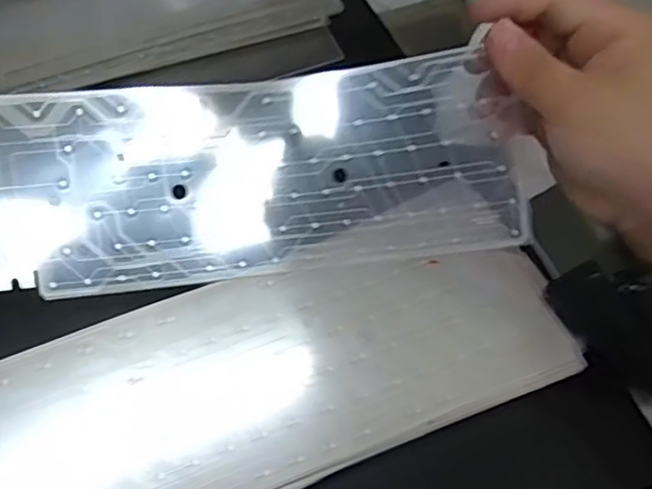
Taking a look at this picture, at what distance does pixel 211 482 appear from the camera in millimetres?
276

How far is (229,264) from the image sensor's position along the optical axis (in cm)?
33.1

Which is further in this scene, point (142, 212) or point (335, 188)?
point (335, 188)

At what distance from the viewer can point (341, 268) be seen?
0.350 metres

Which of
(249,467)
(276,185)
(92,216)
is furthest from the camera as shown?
(276,185)

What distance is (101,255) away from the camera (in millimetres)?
311

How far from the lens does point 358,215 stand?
0.361 m

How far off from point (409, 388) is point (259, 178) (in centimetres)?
14.2

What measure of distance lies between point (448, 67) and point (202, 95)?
0.451 ft

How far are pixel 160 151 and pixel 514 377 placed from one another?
229 millimetres

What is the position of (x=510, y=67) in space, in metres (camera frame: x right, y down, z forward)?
(0.089, -0.088, 0.345)

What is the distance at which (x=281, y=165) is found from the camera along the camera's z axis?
1.151 ft

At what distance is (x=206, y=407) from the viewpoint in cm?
29.3

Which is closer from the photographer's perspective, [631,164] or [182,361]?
[182,361]

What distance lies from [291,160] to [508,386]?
17.1cm

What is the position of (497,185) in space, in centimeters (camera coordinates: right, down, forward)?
(9.2, -3.1, 37.5)

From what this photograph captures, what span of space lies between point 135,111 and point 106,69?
0.280ft

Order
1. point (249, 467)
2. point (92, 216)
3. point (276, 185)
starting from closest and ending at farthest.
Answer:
point (249, 467)
point (92, 216)
point (276, 185)

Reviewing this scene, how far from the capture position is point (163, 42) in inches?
16.27

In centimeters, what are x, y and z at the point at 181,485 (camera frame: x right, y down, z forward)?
(-7.0, 11.7, 27.1)

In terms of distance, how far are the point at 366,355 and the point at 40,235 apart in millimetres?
188

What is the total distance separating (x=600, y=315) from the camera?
0.360m

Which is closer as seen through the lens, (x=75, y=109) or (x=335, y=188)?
(x=75, y=109)
